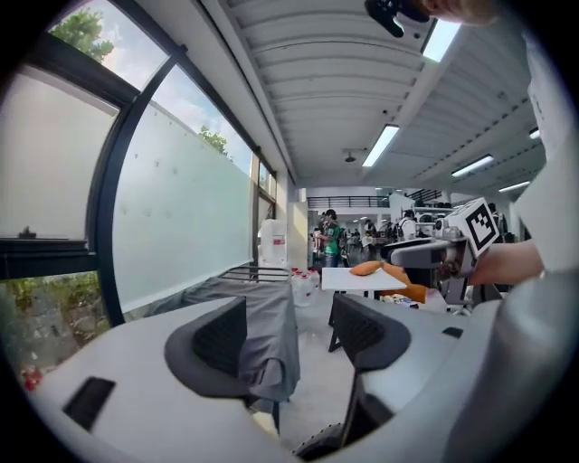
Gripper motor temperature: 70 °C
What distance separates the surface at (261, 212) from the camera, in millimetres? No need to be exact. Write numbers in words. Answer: Two thousand three hundred eighty-five millimetres
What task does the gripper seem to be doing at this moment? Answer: None yet; its jaws are open and empty
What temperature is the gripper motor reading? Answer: The gripper motor reads 70 °C.
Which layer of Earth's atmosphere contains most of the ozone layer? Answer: The stratosphere
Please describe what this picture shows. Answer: A fisheye view past an open, empty gripper shows a bright indoor space with tall frosted windows, a grey cloth-covered object, a white table, people in the background and another device with a black-and-white marker on the right.
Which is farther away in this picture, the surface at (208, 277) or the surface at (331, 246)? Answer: The surface at (331, 246)
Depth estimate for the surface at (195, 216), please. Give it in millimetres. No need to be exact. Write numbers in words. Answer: Nine hundred eighty-three millimetres
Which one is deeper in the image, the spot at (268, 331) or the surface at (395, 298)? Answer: The surface at (395, 298)
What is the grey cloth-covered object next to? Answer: The large windows
